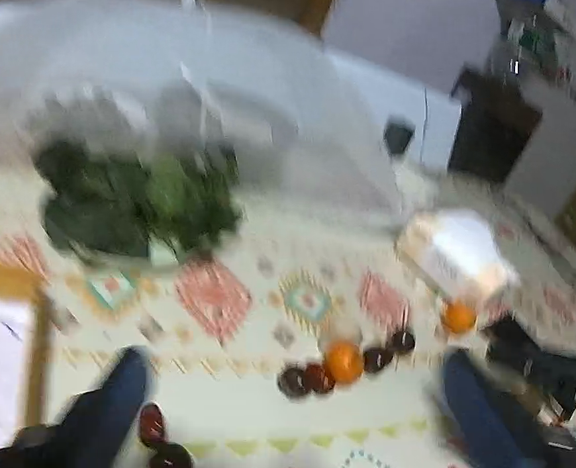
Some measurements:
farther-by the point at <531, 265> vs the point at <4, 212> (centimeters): 30
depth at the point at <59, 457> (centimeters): 7
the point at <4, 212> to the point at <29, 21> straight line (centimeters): 24
